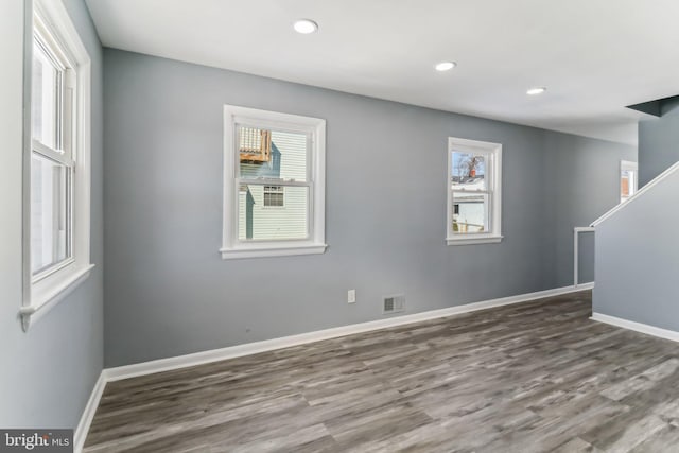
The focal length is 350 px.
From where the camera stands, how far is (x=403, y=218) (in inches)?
151

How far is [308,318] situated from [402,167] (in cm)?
190

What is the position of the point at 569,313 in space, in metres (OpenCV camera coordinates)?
(2.82, 1.07, 4.23)

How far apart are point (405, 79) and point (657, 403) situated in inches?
118

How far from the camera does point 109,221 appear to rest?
2.51 meters

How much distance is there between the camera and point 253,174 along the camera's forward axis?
3084mm

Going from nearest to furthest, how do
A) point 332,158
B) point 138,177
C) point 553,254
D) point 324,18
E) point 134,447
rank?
point 134,447
point 324,18
point 138,177
point 332,158
point 553,254

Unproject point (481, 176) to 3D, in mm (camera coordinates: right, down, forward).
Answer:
(1868, -658, 4551)

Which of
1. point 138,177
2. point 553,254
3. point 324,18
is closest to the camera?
point 324,18

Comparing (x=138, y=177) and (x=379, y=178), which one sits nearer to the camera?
(x=138, y=177)

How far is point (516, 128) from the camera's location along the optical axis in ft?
15.4

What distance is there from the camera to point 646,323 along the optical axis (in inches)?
140

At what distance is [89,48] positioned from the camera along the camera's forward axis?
2.05 m

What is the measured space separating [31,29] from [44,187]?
73 centimetres

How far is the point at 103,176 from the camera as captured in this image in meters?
2.47

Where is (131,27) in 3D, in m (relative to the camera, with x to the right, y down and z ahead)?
(-1.35, -1.29, 2.23)

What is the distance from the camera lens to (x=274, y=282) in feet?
10.3

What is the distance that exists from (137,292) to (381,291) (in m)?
2.27

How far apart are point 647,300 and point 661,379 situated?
1.32m

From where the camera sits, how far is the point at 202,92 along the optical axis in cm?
280

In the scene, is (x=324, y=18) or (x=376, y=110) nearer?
(x=324, y=18)

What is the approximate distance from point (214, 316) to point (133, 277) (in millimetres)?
697
